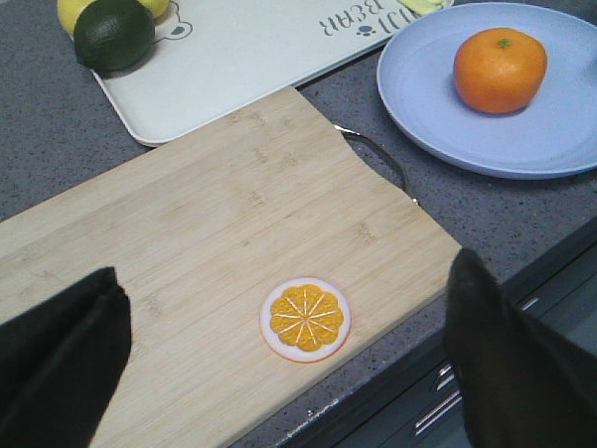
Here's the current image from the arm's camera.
What's the length of the vector from the surface at x=426, y=315 to the surface at x=205, y=190, in millimetres? Leave out the unit. -> 193
What's the depth to the surface at x=482, y=384, in millimetres? Leave out the unit. -> 92
From this vantage point, how far off is the surface at x=262, y=235, in millimetres? Leave out the unit. -> 361
